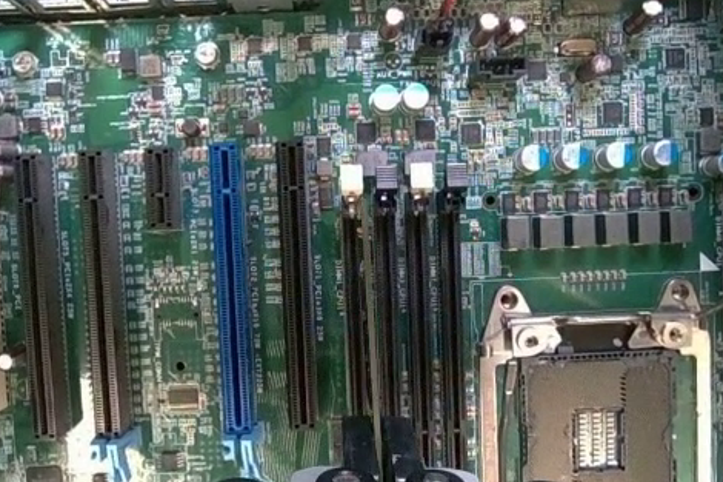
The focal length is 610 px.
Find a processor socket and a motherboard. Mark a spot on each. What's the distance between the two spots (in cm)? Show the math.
Processor socket: pixel (600, 422), depth: about 19.8 cm
Motherboard: pixel (183, 399), depth: about 19.9 cm
Offset across the image: about 13.7 cm
Depth offset = 19.9 - 19.8 = 0.1 cm
Distance = sqrt(offset across the image^2 + depth offset^2) = sqrt(13.7^2 + 0.1^2) = 13.7 cm
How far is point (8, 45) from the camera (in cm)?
19.4
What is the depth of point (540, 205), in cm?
19.5
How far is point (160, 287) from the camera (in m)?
0.20
